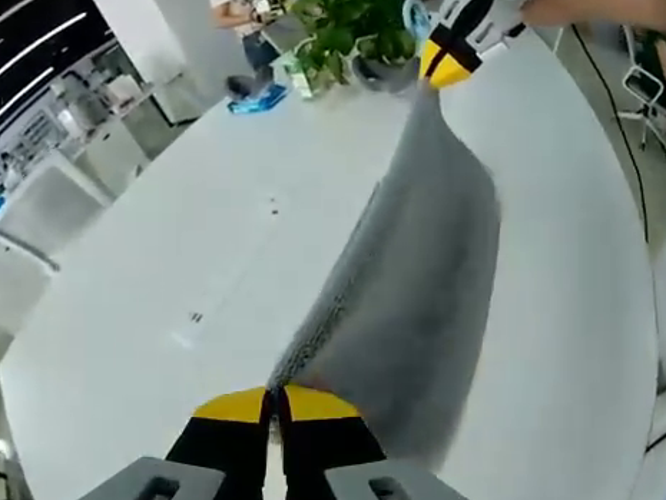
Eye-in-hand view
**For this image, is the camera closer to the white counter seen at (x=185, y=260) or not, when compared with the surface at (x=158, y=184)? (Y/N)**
Y

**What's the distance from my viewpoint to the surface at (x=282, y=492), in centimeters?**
Approximately 21.3 cm

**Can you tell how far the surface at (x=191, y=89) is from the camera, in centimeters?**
Approximately 268.7 cm

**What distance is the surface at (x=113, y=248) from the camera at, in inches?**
Approximately 21.5 in

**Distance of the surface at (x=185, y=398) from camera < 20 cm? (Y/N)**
N

